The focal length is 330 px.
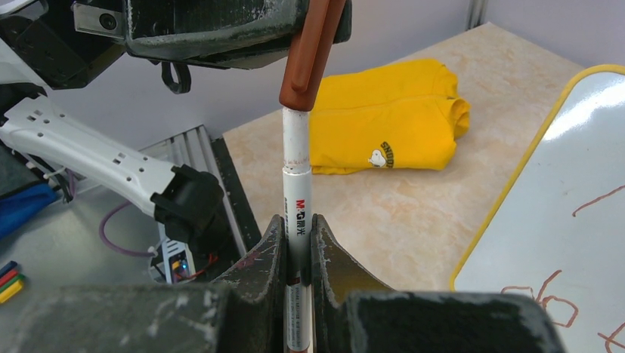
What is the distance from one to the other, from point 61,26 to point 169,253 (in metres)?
0.393

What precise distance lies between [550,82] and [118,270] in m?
0.851

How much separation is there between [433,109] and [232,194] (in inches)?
14.73

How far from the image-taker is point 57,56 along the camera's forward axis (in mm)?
223

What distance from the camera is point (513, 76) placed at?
0.658 m

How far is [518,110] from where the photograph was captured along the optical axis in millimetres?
597

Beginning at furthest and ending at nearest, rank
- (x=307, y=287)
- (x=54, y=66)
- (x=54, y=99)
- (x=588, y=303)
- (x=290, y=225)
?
(x=54, y=99) → (x=588, y=303) → (x=54, y=66) → (x=290, y=225) → (x=307, y=287)

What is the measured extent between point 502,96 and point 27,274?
0.914 metres

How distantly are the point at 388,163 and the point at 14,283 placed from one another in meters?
0.636

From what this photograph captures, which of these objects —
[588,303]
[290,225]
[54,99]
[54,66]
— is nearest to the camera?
[290,225]

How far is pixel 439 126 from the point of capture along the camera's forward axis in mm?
508

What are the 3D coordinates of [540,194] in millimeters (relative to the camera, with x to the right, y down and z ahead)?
(221, 18, 313)

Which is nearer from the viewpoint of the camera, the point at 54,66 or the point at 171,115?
the point at 54,66

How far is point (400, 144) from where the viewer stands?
52.6cm

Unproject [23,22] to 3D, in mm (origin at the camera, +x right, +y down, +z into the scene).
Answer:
(-191, -102, 212)

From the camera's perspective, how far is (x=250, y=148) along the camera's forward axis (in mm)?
660

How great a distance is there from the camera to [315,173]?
58.2 centimetres

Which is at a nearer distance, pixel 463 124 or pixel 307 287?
pixel 307 287

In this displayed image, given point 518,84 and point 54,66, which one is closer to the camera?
point 54,66

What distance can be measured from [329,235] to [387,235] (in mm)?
385

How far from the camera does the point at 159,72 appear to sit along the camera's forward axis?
61.9 centimetres

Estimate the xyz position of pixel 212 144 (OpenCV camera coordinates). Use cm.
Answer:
(-21.4, -6.9, 69.8)

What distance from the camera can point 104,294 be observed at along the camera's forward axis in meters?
0.033
